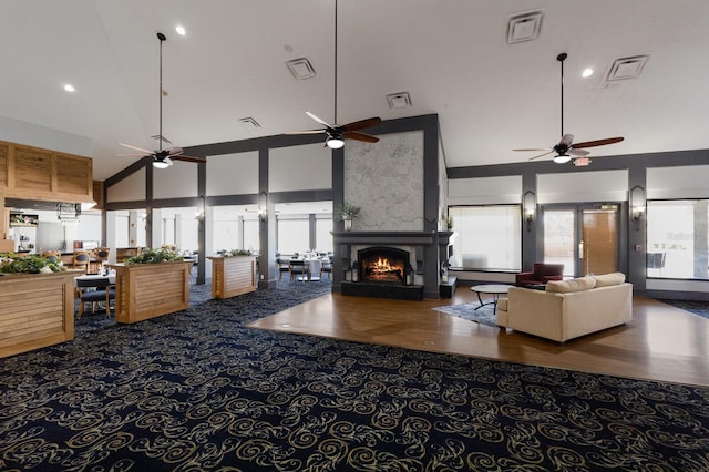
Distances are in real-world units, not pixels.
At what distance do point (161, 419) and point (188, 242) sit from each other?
1619 centimetres

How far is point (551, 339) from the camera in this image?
13.7ft

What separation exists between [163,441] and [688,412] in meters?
4.11

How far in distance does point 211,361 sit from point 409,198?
524 centimetres

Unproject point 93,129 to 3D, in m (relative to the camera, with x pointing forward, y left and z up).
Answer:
(8.16, 6.91, 2.83)

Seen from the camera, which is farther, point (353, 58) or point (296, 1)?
point (353, 58)

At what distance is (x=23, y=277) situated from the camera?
391 cm

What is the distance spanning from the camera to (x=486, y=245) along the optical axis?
9094 mm

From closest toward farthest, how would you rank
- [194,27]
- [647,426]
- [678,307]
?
[647,426]
[194,27]
[678,307]

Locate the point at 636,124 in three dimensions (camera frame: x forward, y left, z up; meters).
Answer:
(6.58, -6.01, 2.37)

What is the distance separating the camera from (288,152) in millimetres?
8602

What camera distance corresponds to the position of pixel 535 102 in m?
6.14

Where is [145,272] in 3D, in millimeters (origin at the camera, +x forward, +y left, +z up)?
(5555, 3761, -648)

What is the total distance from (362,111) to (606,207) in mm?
6799

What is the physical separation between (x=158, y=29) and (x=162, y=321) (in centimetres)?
510

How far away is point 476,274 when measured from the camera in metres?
9.07

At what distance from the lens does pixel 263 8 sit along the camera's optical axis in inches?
186

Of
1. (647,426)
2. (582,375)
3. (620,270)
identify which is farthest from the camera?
(620,270)

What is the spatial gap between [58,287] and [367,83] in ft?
19.9

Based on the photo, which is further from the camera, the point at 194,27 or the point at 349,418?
the point at 194,27

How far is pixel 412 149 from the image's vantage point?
7.17 meters

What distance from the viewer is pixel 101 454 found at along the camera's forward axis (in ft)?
6.65

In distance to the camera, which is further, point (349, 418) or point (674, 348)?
point (674, 348)
